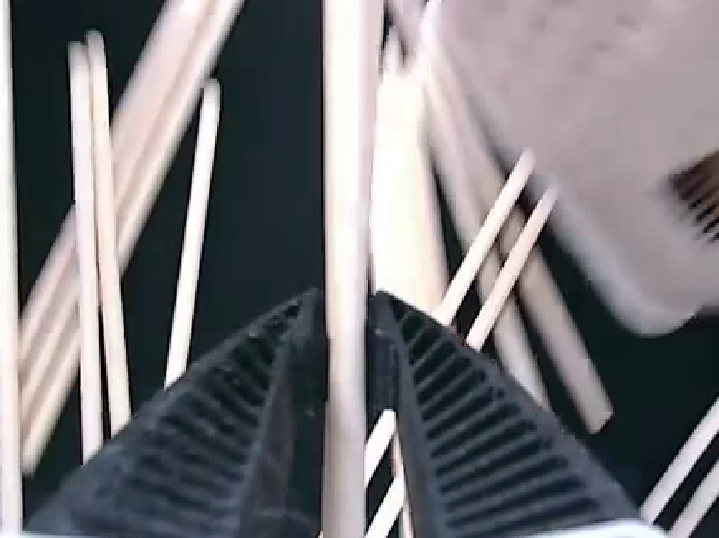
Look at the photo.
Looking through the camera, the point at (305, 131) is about 9.8 inches away.
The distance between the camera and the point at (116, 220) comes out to 9.4 inches.
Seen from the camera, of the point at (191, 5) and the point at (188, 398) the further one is the point at (191, 5).
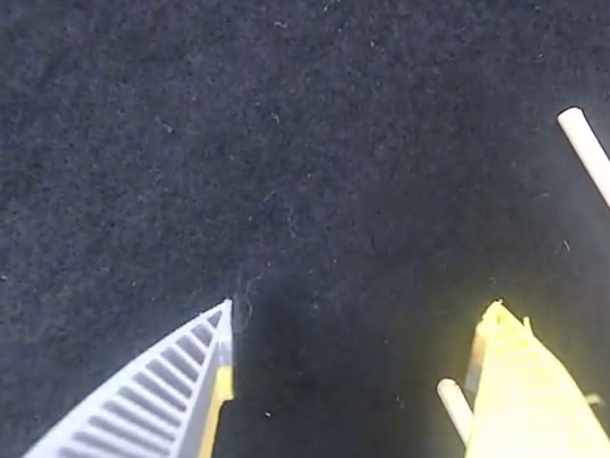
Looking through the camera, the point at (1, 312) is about 5.3 inches away.
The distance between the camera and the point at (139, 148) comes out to 5.6 inches.
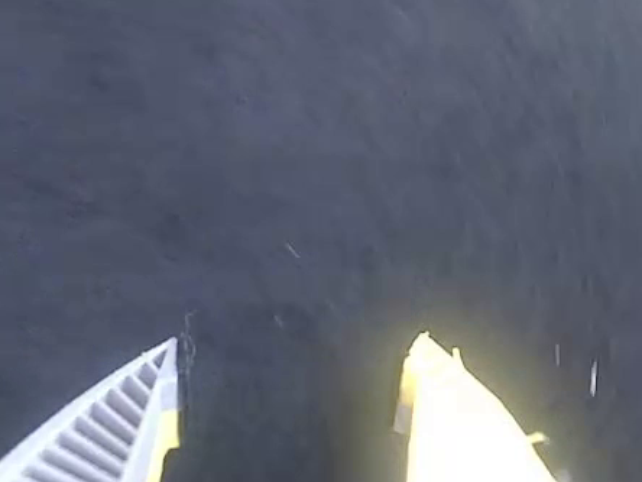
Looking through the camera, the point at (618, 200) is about 8.9 inches away.
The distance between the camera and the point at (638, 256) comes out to 9.1 inches.
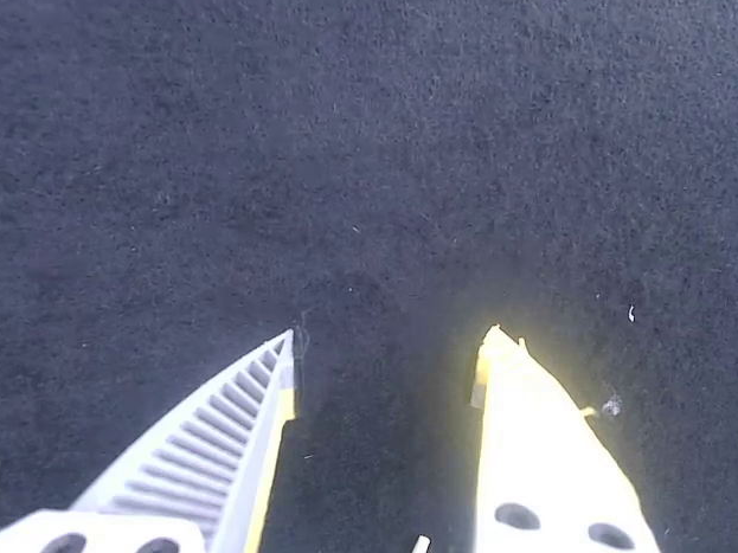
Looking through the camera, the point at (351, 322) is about 6.7 inches away.
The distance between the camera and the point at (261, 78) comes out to 6.1 inches.
